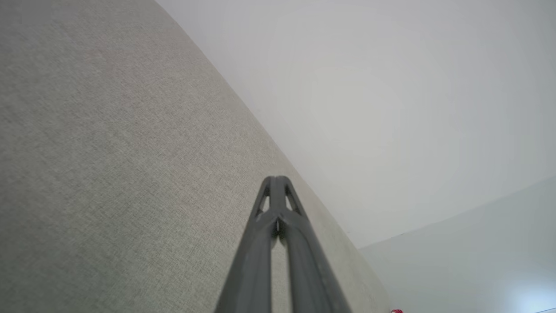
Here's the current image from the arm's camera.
depth at the spot at pixel (210, 302): 18cm.
viewer distance to the spot at pixel (181, 197): 20cm.
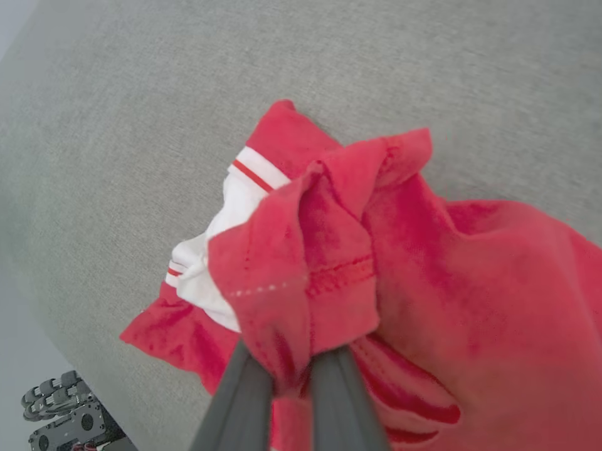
depth at the spot at pixel (506, 115): 17cm.
viewer distance to the spot at pixel (31, 139): 30cm.
